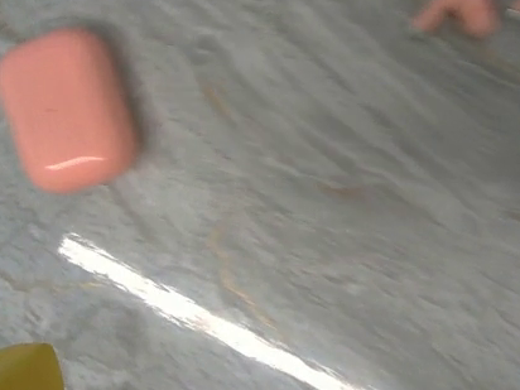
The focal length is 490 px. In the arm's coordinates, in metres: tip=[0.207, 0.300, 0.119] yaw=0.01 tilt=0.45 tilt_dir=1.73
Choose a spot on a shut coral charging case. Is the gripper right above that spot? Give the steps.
Shut coral charging case: pixel (66, 123)
Spot straight below the gripper: (320, 259)
Error right in the picture ≈ -0.093 m
Error up in the picture ≈ 0.054 m
Picture right, in the arm's axes = (cos(yaw), sin(yaw)) = (cos(0.01), sin(0.01)) = (1.000, 0.010)
Picture up, in the arm's axes = (-sin(yaw), cos(yaw)) = (-0.010, 1.000)
Move = error right × picture right + error up × picture up = -0.093 × (1.000, 0.010) + 0.054 × (-0.010, 1.000) = (-0.094, 0.053) m
Target = tip + move = (0.207, 0.300) + (-0.094, 0.053) = (0.113, 0.353) m
Distance to move = √((-0.094)² + 0.053²) = 0.108 m
Lined up (within 0.02 m)? 0.108 ≥ 0.02, so no
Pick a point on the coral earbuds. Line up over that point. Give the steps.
Coral earbuds: pixel (466, 3)
Spot straight below the gripper: (320, 259)
Error right in the picture ≈ 0.053 m
Error up in the picture ≈ 0.096 m
Picture right, in the arm's axes = (cos(yaw), sin(yaw)) = (cos(0.01), sin(0.01)) = (1.000, 0.010)
Picture up, in the arm's axes = (-sin(yaw), cos(yaw)) = (-0.010, 1.000)
Move = error right × picture right + error up × picture up = 0.053 × (1.000, 0.010) + 0.096 × (-0.010, 1.000) = (0.052, 0.097) m
Target = tip + move = (0.207, 0.300) + (0.052, 0.097) = (0.259, 0.397) m
Distance to move = √(0.052² + 0.097²) = 0.110 m
Lined up before the move (within 0.02 m)? 0.110 ≥ 0.02, so no
